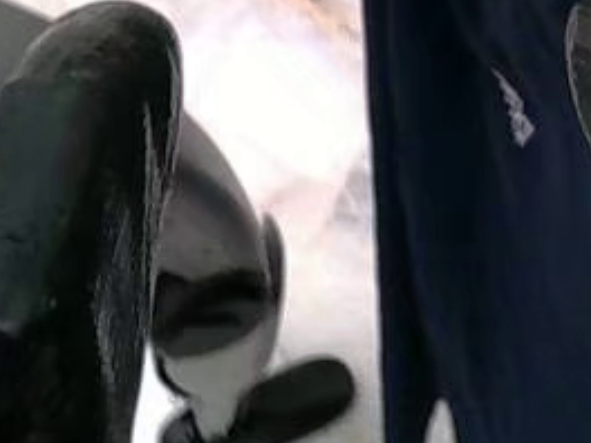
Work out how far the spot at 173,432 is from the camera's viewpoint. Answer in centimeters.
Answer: 84.4
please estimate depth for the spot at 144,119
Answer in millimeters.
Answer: 76
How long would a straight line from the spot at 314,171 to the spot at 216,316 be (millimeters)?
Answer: 460
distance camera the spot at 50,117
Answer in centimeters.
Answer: 6.8
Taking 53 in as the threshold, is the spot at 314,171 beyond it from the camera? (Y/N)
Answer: N
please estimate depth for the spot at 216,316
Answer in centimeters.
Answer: 55.1
